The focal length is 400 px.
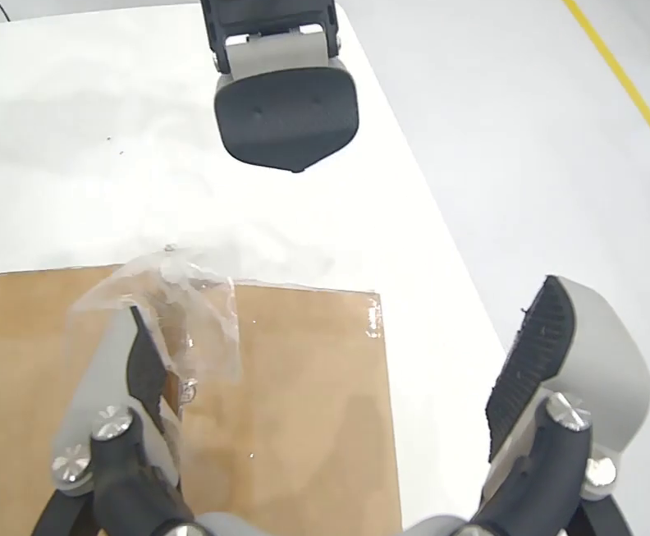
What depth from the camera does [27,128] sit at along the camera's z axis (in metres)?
0.436

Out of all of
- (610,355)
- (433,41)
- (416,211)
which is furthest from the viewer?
(433,41)

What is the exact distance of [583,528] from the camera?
0.067 metres

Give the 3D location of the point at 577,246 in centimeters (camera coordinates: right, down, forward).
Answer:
(88.0, -7.0, 133.3)

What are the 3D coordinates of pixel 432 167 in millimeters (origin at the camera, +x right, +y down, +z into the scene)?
(345, -330, 1324)

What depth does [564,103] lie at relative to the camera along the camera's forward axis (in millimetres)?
1616

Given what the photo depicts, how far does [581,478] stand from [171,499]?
0.072 metres

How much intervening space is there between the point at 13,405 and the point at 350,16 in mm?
1695

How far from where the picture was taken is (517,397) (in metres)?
0.082

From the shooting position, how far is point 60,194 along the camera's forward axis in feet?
1.364

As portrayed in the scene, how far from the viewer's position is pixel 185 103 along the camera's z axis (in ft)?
1.577

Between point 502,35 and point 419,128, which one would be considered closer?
point 419,128

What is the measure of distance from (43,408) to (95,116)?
1.245 ft

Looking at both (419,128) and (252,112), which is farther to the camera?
(419,128)

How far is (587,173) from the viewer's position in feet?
4.876

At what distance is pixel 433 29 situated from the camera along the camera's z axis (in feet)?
5.264

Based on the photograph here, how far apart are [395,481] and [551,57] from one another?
2.083 metres

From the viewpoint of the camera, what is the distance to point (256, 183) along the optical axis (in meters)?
0.455

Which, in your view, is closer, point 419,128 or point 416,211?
point 416,211

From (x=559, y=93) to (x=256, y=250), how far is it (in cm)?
176.4

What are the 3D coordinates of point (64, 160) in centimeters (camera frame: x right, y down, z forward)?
(-28.0, -11.2, 43.0)

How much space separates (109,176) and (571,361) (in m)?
0.469

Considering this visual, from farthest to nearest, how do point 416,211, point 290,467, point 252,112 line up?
point 416,211
point 290,467
point 252,112
